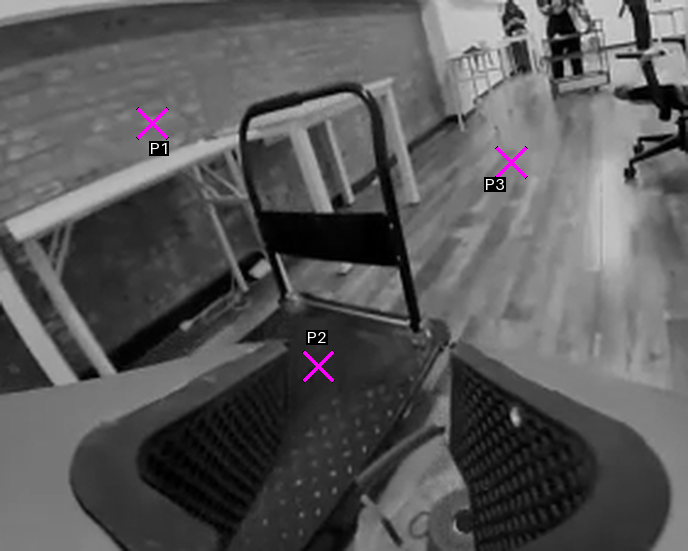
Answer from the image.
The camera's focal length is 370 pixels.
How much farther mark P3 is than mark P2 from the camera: 1.25 metres.
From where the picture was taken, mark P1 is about 1.42 metres away.
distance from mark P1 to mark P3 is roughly 2.15 metres
